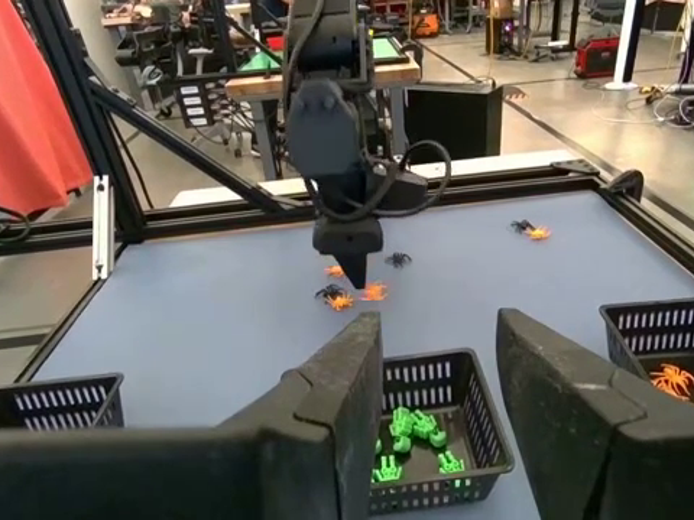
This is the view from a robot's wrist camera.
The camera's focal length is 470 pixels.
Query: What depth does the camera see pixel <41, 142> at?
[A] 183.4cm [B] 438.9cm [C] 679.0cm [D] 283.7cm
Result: D
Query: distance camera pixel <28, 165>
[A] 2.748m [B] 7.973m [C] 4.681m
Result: A
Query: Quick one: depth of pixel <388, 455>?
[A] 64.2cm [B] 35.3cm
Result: B
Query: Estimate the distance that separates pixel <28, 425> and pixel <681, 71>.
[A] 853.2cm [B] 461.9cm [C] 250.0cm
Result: B
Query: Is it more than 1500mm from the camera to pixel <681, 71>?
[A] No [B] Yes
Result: B
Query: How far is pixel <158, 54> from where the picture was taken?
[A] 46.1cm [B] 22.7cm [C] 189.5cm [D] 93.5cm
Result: C
